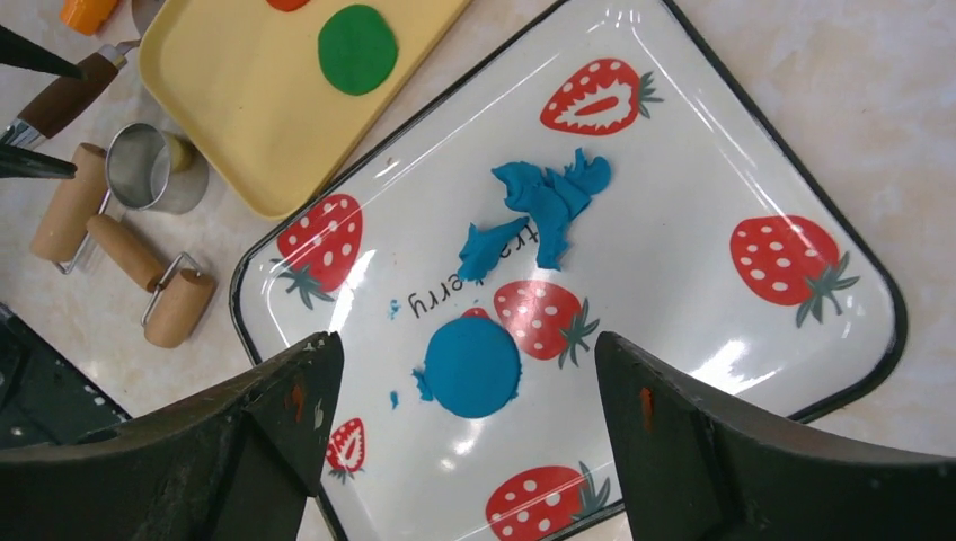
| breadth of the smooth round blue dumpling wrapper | 0.064 m. |
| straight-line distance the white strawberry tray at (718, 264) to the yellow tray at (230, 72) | 0.382 m. |
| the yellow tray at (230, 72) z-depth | 0.384 m. |
